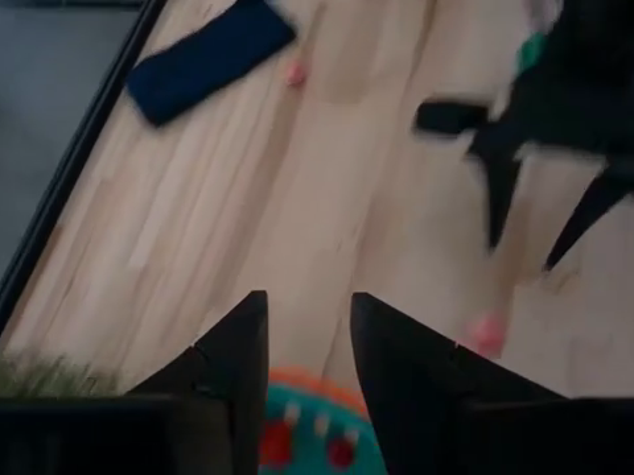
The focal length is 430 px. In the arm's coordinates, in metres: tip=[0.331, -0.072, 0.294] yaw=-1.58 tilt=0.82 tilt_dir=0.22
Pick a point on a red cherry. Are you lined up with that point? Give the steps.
Red cherry: pixel (275, 442)
Spot straight below the gripper: (368, 408)
Error right in the picture ~ -0.077 m
Error up in the picture ~ -0.027 m
Picture right, in the arm's axes = (cos(yaw), sin(yaw)) = (cos(-1.58), sin(-1.58)) = (-0.009, -1.000)
Picture up, in the arm's axes = (-sin(yaw), cos(yaw)) = (1.000, -0.009)
Move = error right * picture right + error up * picture up = -0.077 * (-0.009, -1.000) + (-0.027) * (1.000, -0.009) = (-0.026, 0.077) m
Target = tip + move = (0.331, -0.072) + (-0.026, 0.077) = (0.305, 0.005) m
Length of the move = sqrt((-0.026)**2 + 0.077**2) = 0.081 m
Lined up (within 0.02 m)? 0.081 >= 0.02, so no
